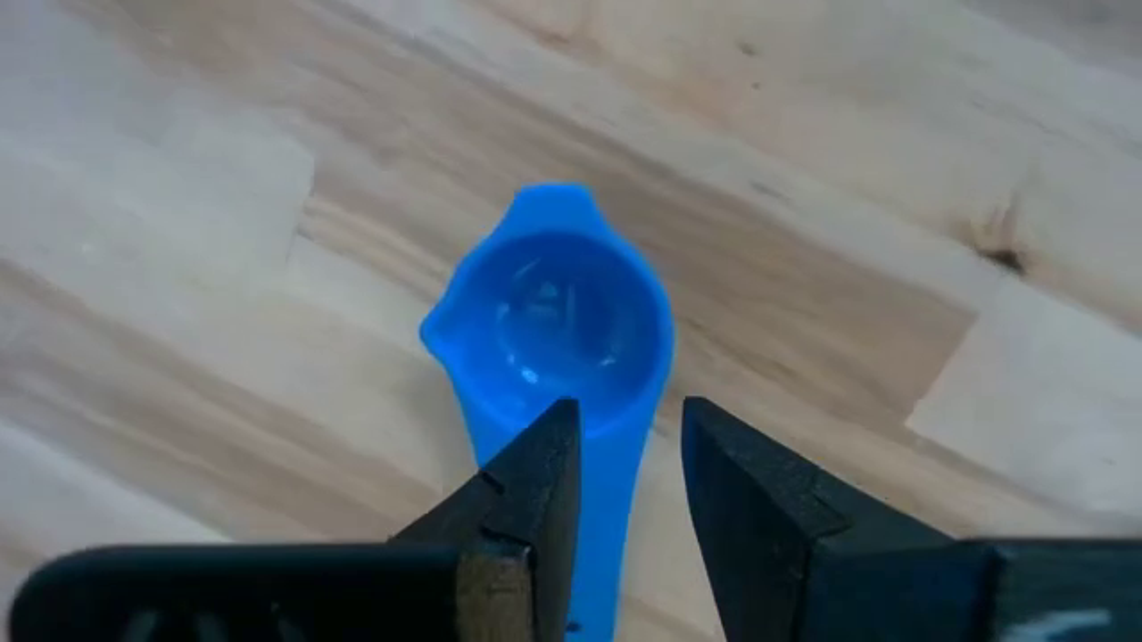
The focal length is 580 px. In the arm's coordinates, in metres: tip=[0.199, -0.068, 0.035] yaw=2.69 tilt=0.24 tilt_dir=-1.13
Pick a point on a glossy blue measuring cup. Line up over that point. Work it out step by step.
Glossy blue measuring cup: at (548, 323)
Going straight down, the gripper lands at: (647, 379)
Offset right in the picture ≈ -0.025 m
Offset up in the picture ≈ 0.011 m
Picture right, in the arm's axes = (cos(yaw), sin(yaw)) = (cos(2.69), sin(2.69)) = (-0.900, 0.436)
Picture up, in the arm's axes = (-sin(yaw), cos(yaw)) = (-0.436, -0.900)
Move = offset right · picture right + offset up · picture up = -0.025 · (-0.900, 0.436) + 0.011 · (-0.436, -0.900) = (0.018, -0.021) m
Target = tip + move = (0.199, -0.068) + (0.018, -0.021) = (0.217, -0.089) m
Length of the move = √(0.018² + (-0.021)²) = 0.028 m
Already lined up (within 0.02 m)? 0.028 ≥ 0.02, so no
